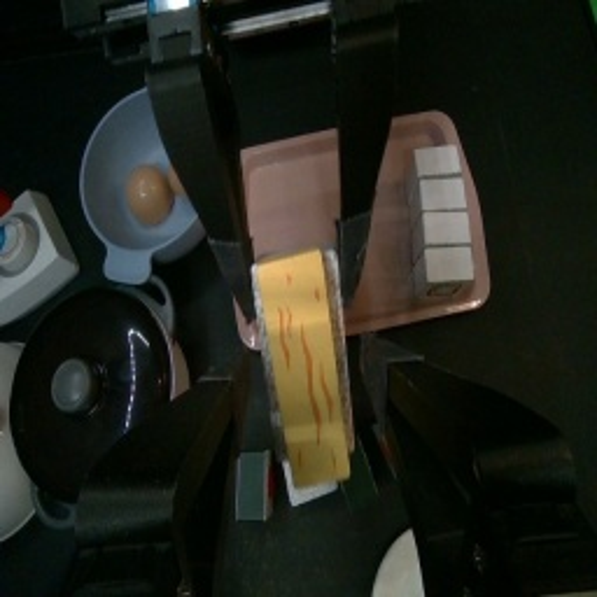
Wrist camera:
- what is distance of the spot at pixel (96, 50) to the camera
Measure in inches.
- Approx. 15.5 in.
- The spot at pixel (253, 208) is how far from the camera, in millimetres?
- Approx. 341 mm.
